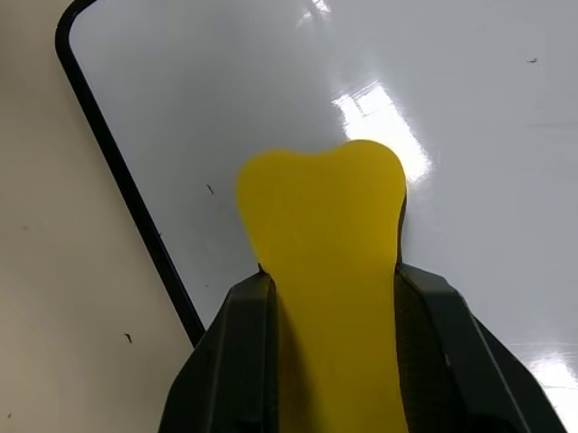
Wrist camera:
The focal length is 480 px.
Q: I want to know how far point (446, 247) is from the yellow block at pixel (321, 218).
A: 0.03m
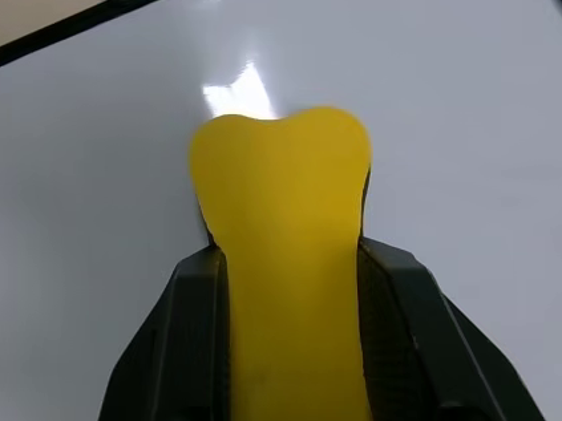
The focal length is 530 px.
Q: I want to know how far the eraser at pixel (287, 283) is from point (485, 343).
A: 0.03m
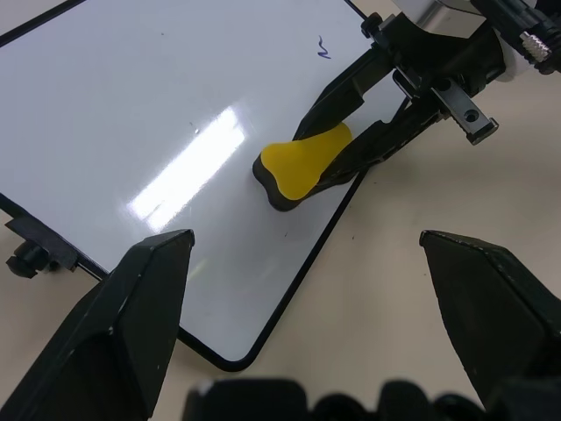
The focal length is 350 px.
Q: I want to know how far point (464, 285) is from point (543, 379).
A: 0.03m
